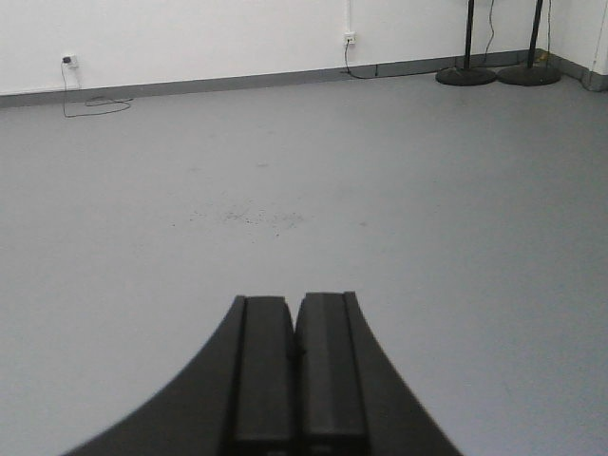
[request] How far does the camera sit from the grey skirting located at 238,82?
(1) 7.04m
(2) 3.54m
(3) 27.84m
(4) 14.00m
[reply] 2
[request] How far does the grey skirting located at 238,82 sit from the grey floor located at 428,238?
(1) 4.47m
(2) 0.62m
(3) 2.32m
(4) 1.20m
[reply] 3
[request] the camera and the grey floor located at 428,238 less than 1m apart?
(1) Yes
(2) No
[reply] 2
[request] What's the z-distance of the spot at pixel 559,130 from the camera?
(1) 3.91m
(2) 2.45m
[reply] 2
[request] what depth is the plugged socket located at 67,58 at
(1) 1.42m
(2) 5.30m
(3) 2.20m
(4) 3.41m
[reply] 4
